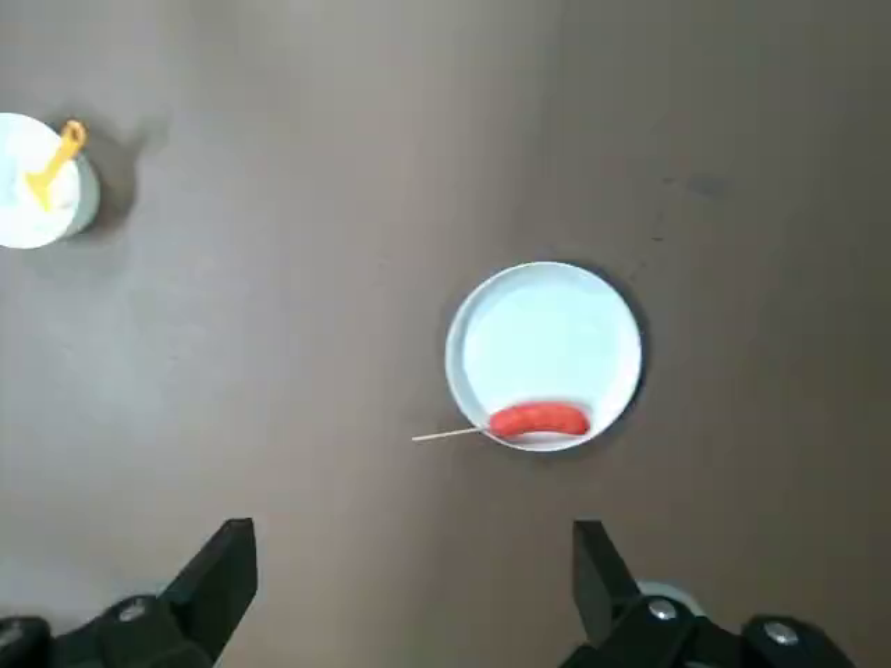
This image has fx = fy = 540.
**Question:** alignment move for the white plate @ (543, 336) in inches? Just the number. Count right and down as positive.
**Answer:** +4.0, -0.5

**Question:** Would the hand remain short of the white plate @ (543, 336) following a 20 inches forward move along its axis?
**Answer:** no

